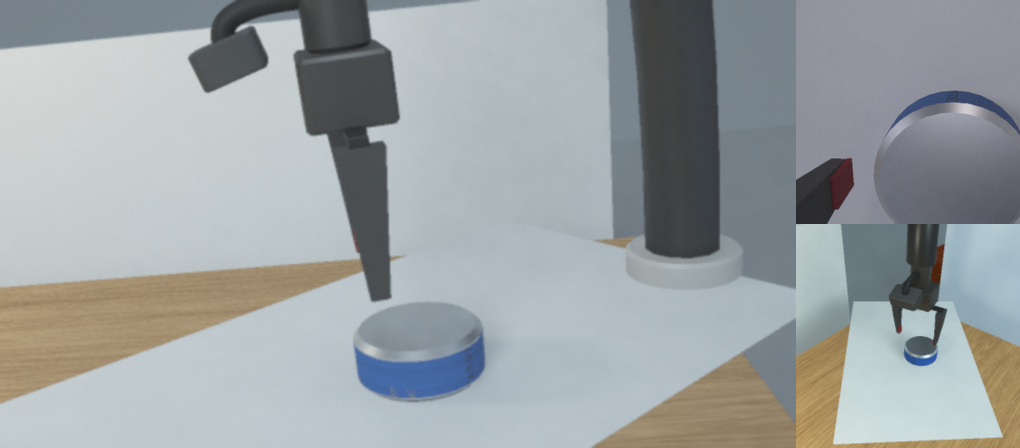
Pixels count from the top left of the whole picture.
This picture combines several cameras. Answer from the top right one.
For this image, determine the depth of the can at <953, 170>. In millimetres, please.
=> I'd say 184mm.
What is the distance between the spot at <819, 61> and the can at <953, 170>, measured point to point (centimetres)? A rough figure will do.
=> Roughly 10cm in a straight line.
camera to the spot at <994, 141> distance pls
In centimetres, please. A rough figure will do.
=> Somewhere near 18cm.
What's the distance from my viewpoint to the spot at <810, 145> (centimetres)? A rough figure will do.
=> Its depth is about 23cm.
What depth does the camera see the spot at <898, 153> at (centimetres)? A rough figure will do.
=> Estimated at 19cm.
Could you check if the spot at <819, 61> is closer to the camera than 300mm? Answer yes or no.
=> yes
